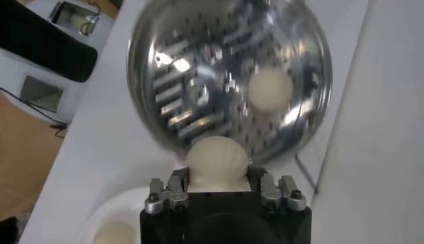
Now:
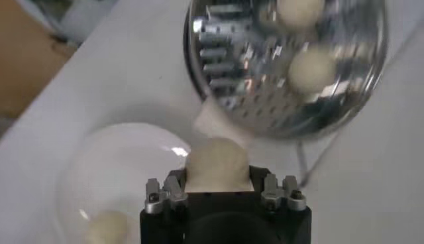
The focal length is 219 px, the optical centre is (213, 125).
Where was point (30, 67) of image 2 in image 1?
[43, 158]
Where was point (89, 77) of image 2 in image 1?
[80, 161]
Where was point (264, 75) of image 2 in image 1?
[229, 107]
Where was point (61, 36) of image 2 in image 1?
[61, 123]
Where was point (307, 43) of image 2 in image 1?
[257, 64]
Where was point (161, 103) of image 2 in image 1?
[151, 161]
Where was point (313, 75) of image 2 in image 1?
[273, 92]
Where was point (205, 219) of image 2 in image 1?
on the gripper
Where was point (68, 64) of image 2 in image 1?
[59, 156]
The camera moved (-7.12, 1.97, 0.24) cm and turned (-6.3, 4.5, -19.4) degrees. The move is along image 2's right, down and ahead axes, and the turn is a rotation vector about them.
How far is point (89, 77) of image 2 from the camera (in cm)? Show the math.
In image 1: (80, 161)
Lens distortion: small
Without the rotation = (80, 161) rotated by (6.3, -4.5, 19.4) degrees = (55, 87)
Parallax in x = 55 - 89 = -34 px
Pixels from centre = 55 - 213 = -158 px
Depth = (focal length * move right - pixels from centre * move ahead) / parallax = (219 * (-7.12) - (-158) * 0.24) / (-34) = (-1559.28 - (-37.92)) / (-34) = -1521.36 / (-34) = 44.7 cm
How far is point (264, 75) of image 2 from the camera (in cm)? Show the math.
In image 1: (229, 107)
Lens distortion: small
Without the rotation = (229, 107) rotated by (6.3, -4.5, 19.4) degrees = (221, 87)
Parallax in x = 221 - 264 = -43 px
Pixels from centre = 221 - 213 = 8 px
Depth = (focal length * move right - pixels from centre * move ahead) / parallax = (219 * (-7.12) - 8 * 0.24) / (-43) = (-1559.28 - 1.92) / (-43) = -1561.2 / (-43) = 36.3 cm
